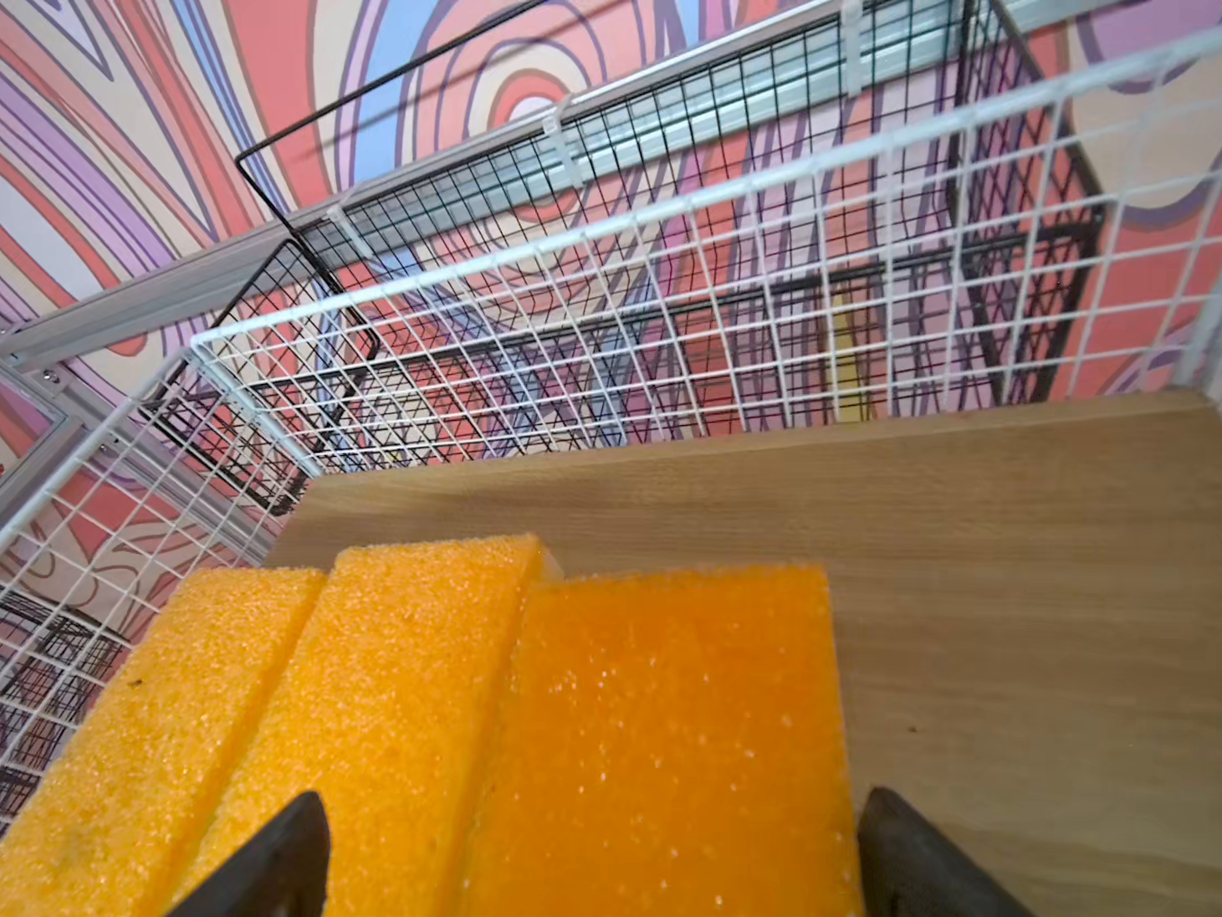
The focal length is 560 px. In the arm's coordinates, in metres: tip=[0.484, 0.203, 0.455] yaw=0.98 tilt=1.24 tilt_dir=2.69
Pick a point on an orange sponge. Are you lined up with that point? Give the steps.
Orange sponge: at (658, 873)
Going straight down, the gripper lands at: (610, 835)
Error right in the picture ≈ 0.008 m
Error up in the picture ≈ -0.005 m
Picture right, in the arm's axes = (cos(yaw), sin(yaw)) = (cos(0.98), sin(0.98)) = (0.557, 0.830)
Picture up, in the arm's axes = (-sin(yaw), cos(yaw)) = (-0.830, 0.557)
Move = error right × picture right + error up × picture up = 0.008 × (0.557, 0.830) + (-0.005) × (-0.830, 0.557) = (0.009, 0.004) m
New position = tip + move = (0.484, 0.203) + (0.009, 0.004) = (0.493, 0.207) m
Distance to move = √(0.009² + 0.004²) = 0.010 m
Lined up (within 0.02 m)? 0.010 < 0.02, so yes
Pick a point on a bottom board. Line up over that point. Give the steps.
Bottom board: at (1105, 695)
Going straight down, the gripper lands at: (610, 835)
Error right in the picture ≈ 0.089 m
Error up in the picture ≈ 0.019 m
Picture right, in the arm's axes = (cos(yaw), sin(yaw)) = (cos(0.98), sin(0.98)) = (0.557, 0.830)
Picture up, in the arm's axes = (-sin(yaw), cos(yaw)) = (-0.830, 0.557)
Move = error right × picture right + error up × picture up = 0.089 × (0.557, 0.830) + 0.019 × (-0.830, 0.557) = (0.034, 0.084) m
New position = tip + move = (0.484, 0.203) + (0.034, 0.084) = (0.518, 0.287) m
Distance to move = √(0.034² + 0.084²) = 0.091 m
Already lined up (within 0.02 m)? 0.091 ≥ 0.02, so no
